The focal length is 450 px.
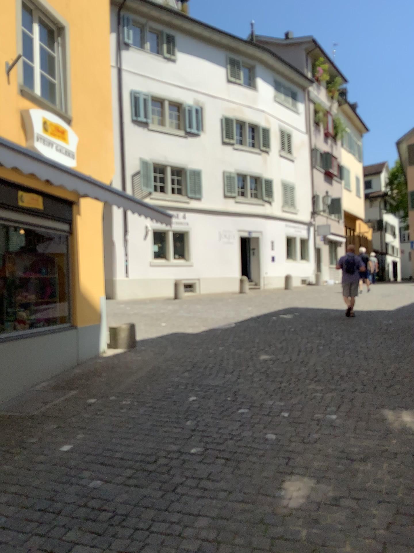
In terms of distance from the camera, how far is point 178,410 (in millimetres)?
4668

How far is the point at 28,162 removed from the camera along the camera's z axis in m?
3.42

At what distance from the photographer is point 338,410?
4.46m

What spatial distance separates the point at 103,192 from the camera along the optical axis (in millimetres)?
4484

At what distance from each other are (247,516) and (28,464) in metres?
1.88

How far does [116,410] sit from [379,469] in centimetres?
270

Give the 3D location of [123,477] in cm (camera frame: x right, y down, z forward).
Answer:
(-62, 147, 330)

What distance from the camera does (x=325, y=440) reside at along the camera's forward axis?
3.75 meters

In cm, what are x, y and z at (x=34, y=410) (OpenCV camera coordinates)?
(-191, 149, 500)

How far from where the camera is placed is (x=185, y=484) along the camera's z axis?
10.3 feet

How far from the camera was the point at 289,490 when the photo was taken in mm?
3002

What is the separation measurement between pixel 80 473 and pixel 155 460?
0.57m

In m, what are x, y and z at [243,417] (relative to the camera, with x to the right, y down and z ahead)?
(0.35, 1.37, 4.39)

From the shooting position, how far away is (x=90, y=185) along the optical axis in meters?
4.33

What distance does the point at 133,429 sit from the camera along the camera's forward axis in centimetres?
422
